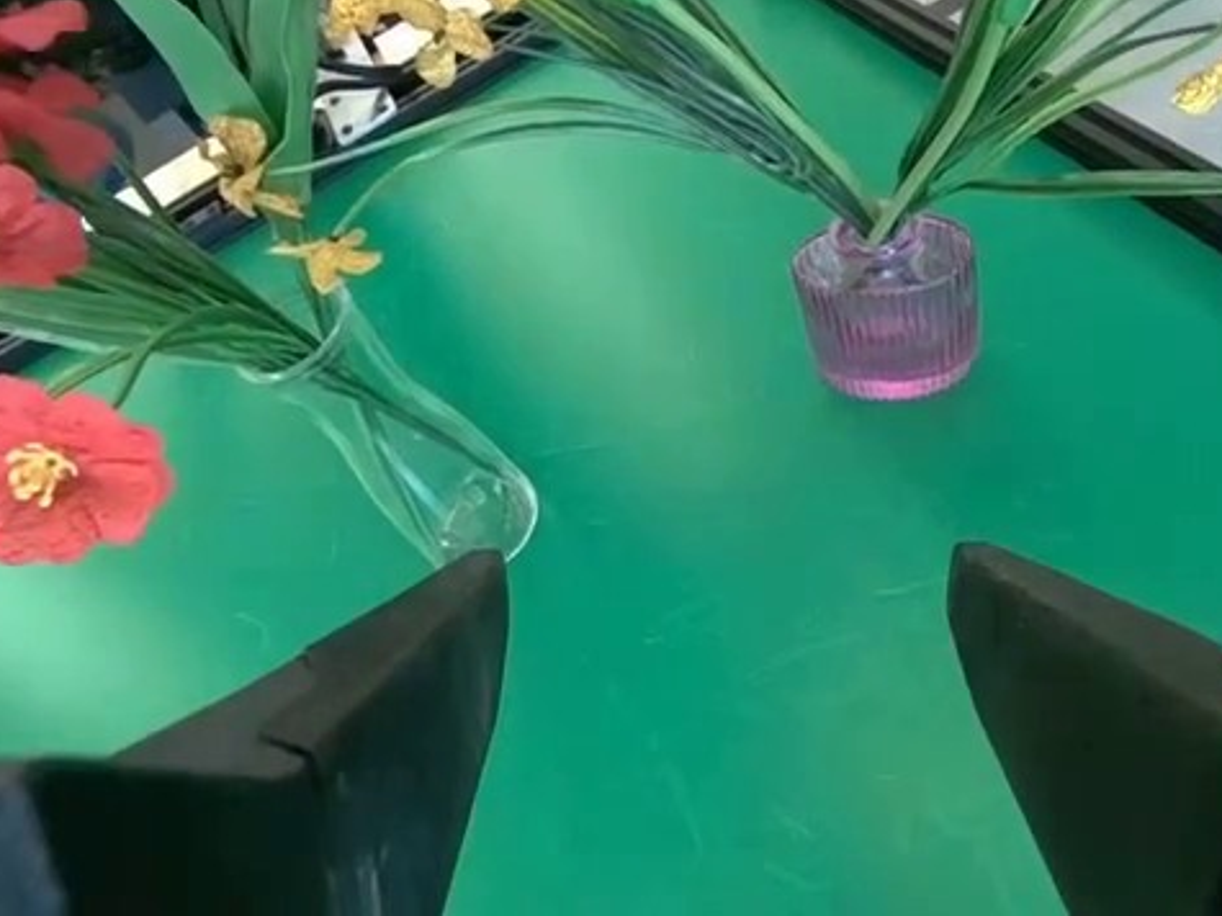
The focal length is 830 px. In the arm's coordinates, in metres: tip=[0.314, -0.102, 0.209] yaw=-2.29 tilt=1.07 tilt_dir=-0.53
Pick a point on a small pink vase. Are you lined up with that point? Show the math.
Small pink vase: pixel (886, 304)
Going straight down, the gripper lands at: (882, 887)
Offset right in the image ~ 0.041 m
Offset up in the image ~ 0.189 m
Image right, in the arm's axes = (cos(yaw), sin(yaw)) = (cos(-2.29), sin(-2.29)) = (-0.659, -0.752)
Image up, in the arm's axes = (-sin(yaw), cos(yaw)) = (0.752, -0.659)
Move = offset right * image right + offset up * image up = 0.041 * (-0.659, -0.752) + 0.189 * (0.752, -0.659) = (0.115, -0.155) m
Goal = tip + move = (0.314, -0.102) + (0.115, -0.155) = (0.429, -0.257) m
Length of the move = sqrt(0.115**2 + (-0.155)**2) = 0.193 m
Lined up (within 0.02 m)? 0.193 >= 0.02, so no
